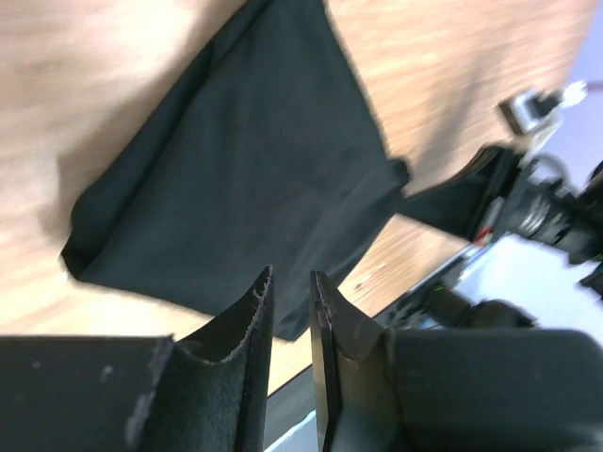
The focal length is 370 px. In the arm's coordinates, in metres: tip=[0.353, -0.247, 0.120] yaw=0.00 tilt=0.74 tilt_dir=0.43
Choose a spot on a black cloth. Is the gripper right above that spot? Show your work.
Black cloth: pixel (256, 169)
Spot straight below the gripper: (199, 198)
Error right in the image ~ 0.036 m
Error up in the image ~ 0.007 m
Image right, in the arm's axes = (cos(yaw), sin(yaw)) = (cos(0.00), sin(0.00)) = (1.000, 0.000)
Image up, in the arm's axes = (-sin(yaw), cos(yaw)) = (0.000, 1.000)
Move = error right * image right + error up * image up = 0.036 * (1.000, 0.000) + 0.007 * (0.000, 1.000) = (0.036, 0.007) m
New position = tip + move = (0.353, -0.247) + (0.036, 0.007) = (0.389, -0.240) m
Length of the move = sqrt(0.036**2 + 0.007**2) = 0.037 m
Lined up (within 0.02 m)? 0.037 >= 0.02, so no
